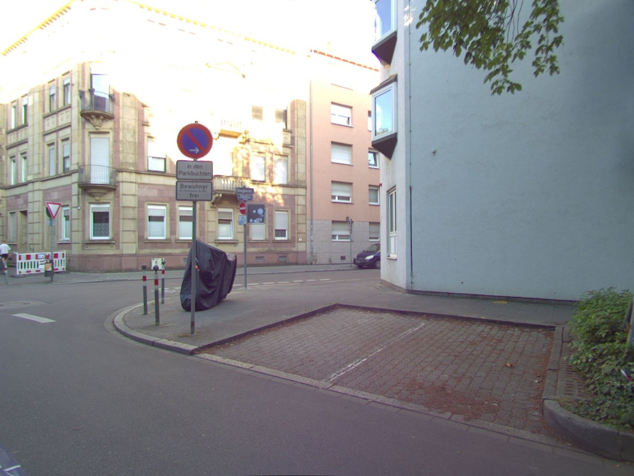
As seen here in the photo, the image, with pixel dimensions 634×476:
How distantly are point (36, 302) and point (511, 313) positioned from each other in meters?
11.5

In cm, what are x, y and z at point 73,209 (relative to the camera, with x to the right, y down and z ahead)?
(-1260, -146, 1980)

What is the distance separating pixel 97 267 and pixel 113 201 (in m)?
3.31

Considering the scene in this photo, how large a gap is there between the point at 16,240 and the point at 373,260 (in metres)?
22.6

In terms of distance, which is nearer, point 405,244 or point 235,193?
point 405,244

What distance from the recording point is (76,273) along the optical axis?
19.4 m

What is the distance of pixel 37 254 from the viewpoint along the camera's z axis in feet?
72.1

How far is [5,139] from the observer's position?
82.1 feet

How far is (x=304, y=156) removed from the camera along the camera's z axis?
87.1ft

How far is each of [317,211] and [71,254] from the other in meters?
14.9

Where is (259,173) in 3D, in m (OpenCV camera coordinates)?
(-3.63, -3.98, 24.76)

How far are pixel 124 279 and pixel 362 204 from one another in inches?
684

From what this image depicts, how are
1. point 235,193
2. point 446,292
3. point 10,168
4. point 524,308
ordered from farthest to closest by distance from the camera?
point 10,168, point 235,193, point 446,292, point 524,308

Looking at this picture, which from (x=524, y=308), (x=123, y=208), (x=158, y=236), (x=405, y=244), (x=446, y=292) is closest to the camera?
(x=524, y=308)

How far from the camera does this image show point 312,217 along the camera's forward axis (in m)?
26.7

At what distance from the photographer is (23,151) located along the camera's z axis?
23.6 metres

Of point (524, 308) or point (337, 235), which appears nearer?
point (524, 308)

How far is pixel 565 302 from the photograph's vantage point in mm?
8726

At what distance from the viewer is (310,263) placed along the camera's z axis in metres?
26.6

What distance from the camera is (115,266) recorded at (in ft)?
64.3

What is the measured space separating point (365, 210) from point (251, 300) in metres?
20.3

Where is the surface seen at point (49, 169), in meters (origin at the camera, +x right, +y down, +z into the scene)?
(-15.45, -3.86, 21.99)
